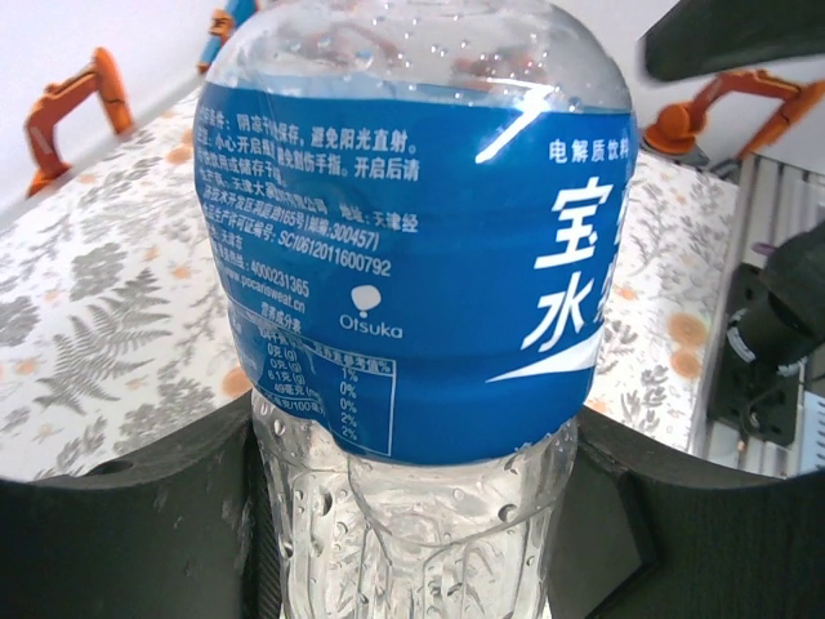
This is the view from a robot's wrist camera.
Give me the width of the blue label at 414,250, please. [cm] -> 5.6
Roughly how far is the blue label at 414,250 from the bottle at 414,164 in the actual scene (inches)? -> 0.4
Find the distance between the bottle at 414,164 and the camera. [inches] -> 2.2
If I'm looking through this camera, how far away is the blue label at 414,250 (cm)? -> 5.8
